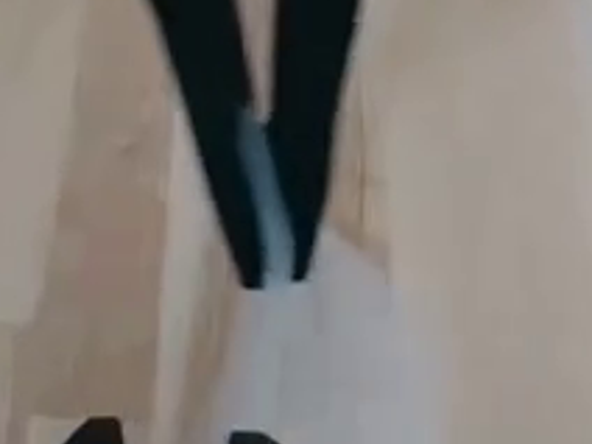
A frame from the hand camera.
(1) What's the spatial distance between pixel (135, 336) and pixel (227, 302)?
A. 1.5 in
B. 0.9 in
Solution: A
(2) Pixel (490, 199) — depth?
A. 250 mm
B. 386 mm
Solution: B
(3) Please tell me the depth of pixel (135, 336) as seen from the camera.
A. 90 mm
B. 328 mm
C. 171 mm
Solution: B
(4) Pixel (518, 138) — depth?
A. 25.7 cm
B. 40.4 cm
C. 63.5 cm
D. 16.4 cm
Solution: B
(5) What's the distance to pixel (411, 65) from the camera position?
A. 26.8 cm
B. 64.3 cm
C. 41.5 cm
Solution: C
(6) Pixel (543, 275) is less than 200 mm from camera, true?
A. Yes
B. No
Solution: B
